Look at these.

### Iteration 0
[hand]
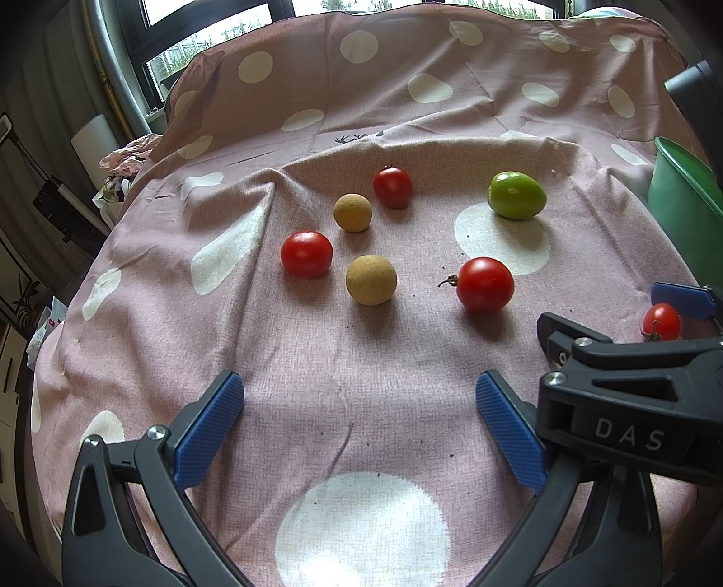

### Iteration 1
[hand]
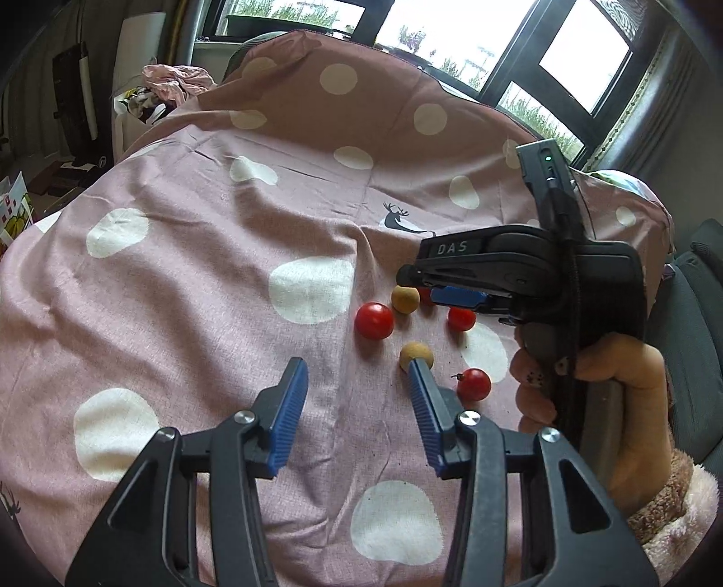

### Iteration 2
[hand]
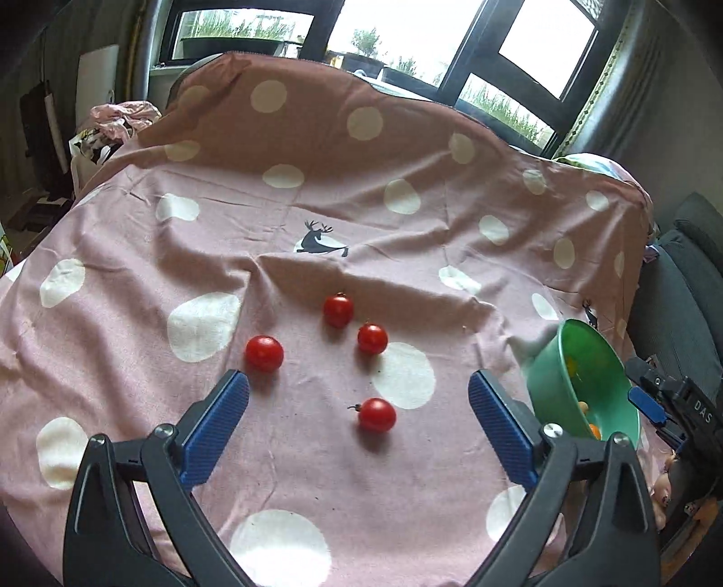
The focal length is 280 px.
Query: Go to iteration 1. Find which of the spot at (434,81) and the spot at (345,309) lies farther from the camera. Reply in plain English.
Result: Farther: the spot at (434,81)
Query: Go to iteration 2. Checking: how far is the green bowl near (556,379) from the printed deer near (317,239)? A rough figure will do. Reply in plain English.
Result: It's about 12 inches.
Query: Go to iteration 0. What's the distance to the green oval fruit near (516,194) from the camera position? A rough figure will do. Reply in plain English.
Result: Around 6 inches.
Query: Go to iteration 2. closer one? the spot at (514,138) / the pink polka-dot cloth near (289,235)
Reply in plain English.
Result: That's the pink polka-dot cloth near (289,235).
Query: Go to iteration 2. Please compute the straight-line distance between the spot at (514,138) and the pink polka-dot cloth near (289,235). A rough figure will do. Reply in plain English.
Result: That's roughly 54 inches.
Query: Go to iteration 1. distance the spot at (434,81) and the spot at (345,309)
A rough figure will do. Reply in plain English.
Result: That's roughly 19 inches.
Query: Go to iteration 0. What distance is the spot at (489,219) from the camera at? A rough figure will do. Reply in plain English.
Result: 7 inches.
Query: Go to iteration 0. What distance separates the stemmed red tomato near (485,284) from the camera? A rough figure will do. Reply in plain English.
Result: Its depth is about 5 inches.
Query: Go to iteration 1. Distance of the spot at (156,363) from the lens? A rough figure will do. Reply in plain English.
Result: Looks like 5 inches.
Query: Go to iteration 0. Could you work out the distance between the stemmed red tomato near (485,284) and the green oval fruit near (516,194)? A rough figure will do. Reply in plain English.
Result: Best guess: 3 inches.
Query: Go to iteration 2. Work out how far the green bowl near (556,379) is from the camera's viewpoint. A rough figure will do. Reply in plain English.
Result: It's about 9 inches away.
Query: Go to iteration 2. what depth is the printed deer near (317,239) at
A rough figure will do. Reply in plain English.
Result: Roughly 13 inches from the viewpoint.
